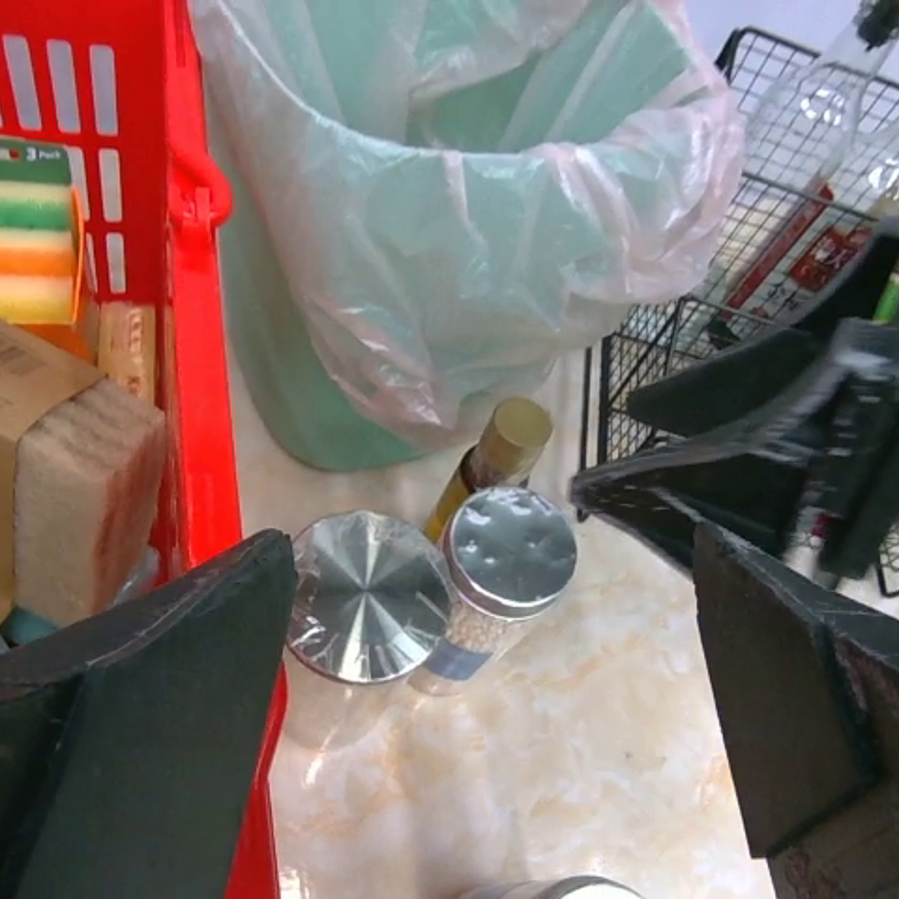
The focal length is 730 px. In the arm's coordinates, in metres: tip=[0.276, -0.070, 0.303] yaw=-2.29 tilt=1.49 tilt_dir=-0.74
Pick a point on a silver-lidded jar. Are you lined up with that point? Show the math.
Silver-lidded jar: at (506, 542)
Spot straight below the gripper: (346, 796)
Error right in the picture ≈ 0.043 m
Error up in the picture ≈ 0.077 m
Picture right, in the arm's axes = (cos(yaw), sin(yaw)) = (cos(-2.29), sin(-2.29)) = (-0.659, -0.752)
Picture up, in the arm's axes = (-sin(yaw), cos(yaw)) = (0.752, -0.659)
Move = error right * picture right + error up * picture up = 0.043 * (-0.659, -0.752) + 0.077 * (0.752, -0.659) = (0.030, -0.083) m
Goal = tip + move = (0.276, -0.070) + (0.030, -0.083) = (0.306, -0.153) m
Length of the move = sqrt(0.030^2 + (-0.083)^2) = 0.088 m
Lined up (within 0.02 m)? 0.088 >= 0.02, so no
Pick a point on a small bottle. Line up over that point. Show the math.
Small bottle: at (519, 429)
Spot straight below the gripper: (346, 796)
Error right in the picture ≈ 0.049 m
Error up in the picture ≈ 0.134 m
Picture right, in the arm's axes = (cos(yaw), sin(yaw)) = (cos(-2.29), sin(-2.29)) = (-0.659, -0.752)
Picture up, in the arm's axes = (-sin(yaw), cos(yaw)) = (0.752, -0.659)
Move = error right * picture right + error up * picture up = 0.049 * (-0.659, -0.752) + 0.134 * (0.752, -0.659) = (0.068, -0.125) m
Goal = tip + move = (0.276, -0.070) + (0.068, -0.125) = (0.344, -0.195) m
Length of the move = sqrt(0.068^2 + (-0.125)^2) = 0.142 m
Lined up to begin with (within 0.02 m)? 0.142 >= 0.02, so no
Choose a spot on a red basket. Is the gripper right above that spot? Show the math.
Red basket: at (98, 79)
Spot straight below the gripper: (346, 796)
Error right in the picture ≈ -0.161 m
Error up in the picture ≈ 0.250 m
Picture right, in the arm's axes = (cos(yaw), sin(yaw)) = (cos(-2.29), sin(-2.29)) = (-0.659, -0.752)
Picture up, in the arm's axes = (-sin(yaw), cos(yaw)) = (0.752, -0.659)
Move = error right * picture right + error up * picture up = -0.161 * (-0.659, -0.752) + 0.250 * (0.752, -0.659) = (0.294, -0.044) m
Goal = tip + move = (0.276, -0.070) + (0.294, -0.044) = (0.570, -0.114) m
Length of the move = sqrt(0.294^2 + (-0.044)^2) = 0.297 m
Lined up (within 0.02 m)? 0.297 >= 0.02, so no
